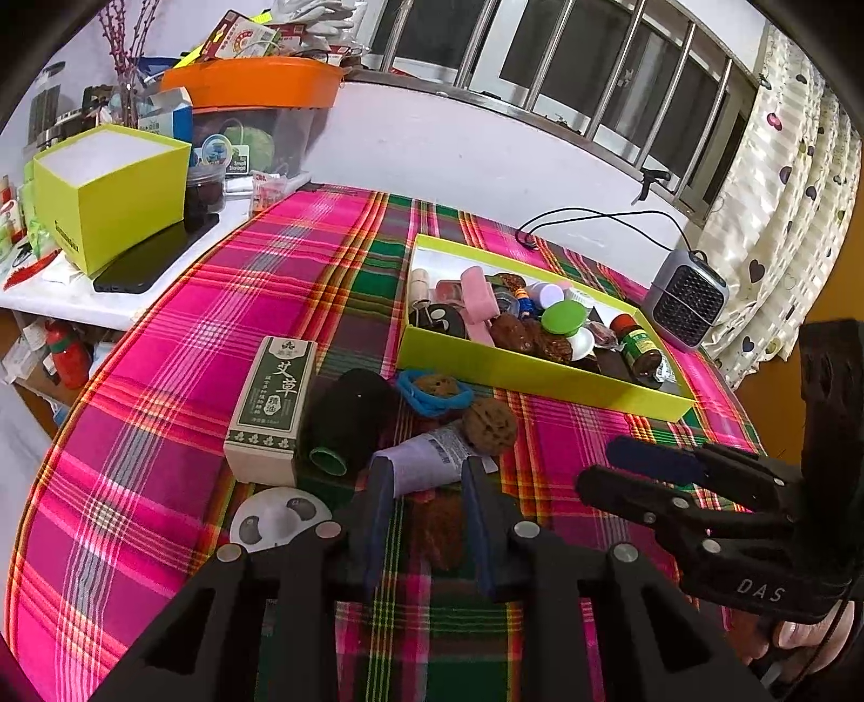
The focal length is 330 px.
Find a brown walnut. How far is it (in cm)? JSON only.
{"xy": [490, 426], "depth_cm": 16.6}
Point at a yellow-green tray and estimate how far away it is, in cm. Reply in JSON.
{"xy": [540, 378], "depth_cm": 21.5}
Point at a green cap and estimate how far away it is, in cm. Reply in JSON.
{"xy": [564, 318], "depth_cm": 21.1}
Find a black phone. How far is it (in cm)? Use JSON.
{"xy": [157, 253], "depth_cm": 22.7}
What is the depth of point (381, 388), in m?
0.16
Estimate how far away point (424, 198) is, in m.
0.59
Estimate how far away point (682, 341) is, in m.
0.38
